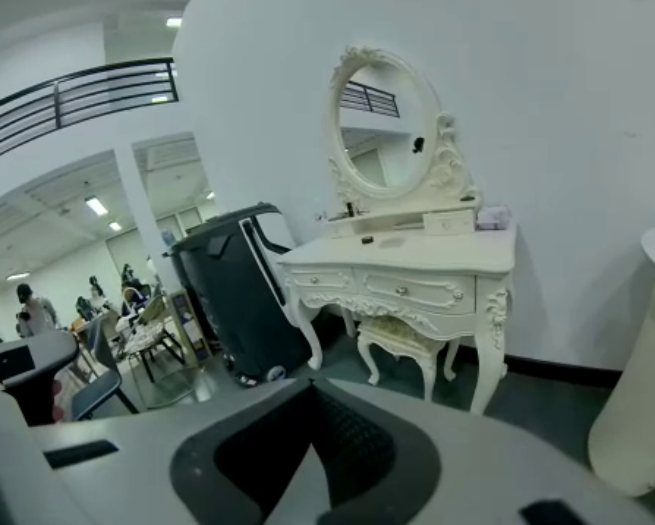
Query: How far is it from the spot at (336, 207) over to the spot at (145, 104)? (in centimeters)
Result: The distance is about 284 cm.
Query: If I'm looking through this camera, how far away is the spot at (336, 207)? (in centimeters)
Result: About 120 cm.
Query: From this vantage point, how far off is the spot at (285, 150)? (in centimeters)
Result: The camera is 129 cm from the spot at (285, 150).
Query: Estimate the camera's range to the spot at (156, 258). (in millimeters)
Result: It's 2000 mm away.
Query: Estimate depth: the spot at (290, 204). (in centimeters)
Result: I'd say 145 cm.
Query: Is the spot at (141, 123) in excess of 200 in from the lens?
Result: no
